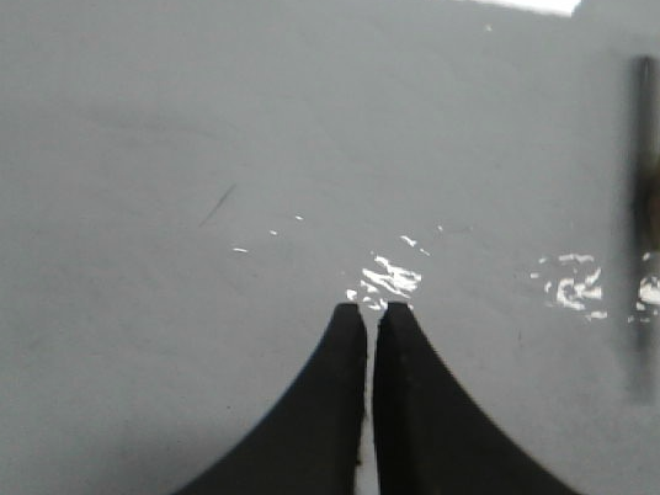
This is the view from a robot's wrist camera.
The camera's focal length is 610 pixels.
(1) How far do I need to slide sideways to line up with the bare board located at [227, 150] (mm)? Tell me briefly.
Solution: For the bare board located at [227, 150]: 49 mm left.
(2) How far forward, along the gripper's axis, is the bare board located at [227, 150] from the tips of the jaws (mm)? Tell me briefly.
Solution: 100 mm in the pointing direction.
